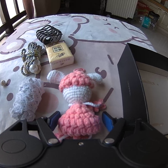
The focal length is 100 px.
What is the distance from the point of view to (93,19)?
40.3 cm

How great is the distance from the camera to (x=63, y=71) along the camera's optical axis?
8.25 inches

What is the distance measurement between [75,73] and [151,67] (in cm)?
21.4

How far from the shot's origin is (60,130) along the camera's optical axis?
107mm

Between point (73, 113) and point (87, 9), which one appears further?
point (87, 9)

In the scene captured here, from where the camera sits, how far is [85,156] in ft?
0.14

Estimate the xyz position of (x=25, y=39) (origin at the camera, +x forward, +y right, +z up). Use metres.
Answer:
(0.295, -0.223, 0.177)

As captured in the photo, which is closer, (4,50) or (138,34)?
(4,50)

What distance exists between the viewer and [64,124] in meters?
0.10

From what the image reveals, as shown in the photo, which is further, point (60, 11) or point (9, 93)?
point (60, 11)

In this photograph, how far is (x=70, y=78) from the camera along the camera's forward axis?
142mm

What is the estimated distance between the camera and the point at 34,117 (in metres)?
0.14

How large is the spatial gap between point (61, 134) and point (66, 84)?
71 mm

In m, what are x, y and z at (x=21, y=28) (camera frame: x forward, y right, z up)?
(0.374, -0.332, 0.304)

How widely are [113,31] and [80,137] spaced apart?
39.7 centimetres

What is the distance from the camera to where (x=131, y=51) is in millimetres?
155

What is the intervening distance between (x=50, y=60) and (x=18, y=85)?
0.312 ft
